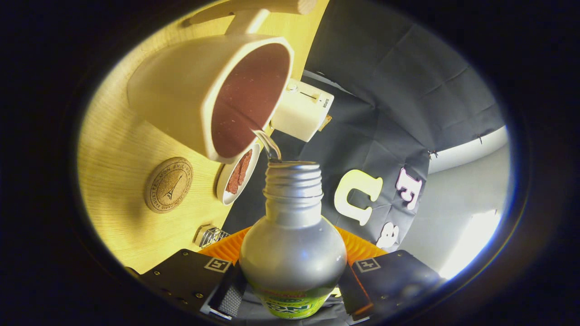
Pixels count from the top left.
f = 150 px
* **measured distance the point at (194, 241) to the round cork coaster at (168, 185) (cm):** 23.7
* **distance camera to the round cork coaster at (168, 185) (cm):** 11.8
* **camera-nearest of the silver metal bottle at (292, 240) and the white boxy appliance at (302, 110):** silver metal bottle
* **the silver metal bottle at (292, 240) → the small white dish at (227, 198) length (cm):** 31.2
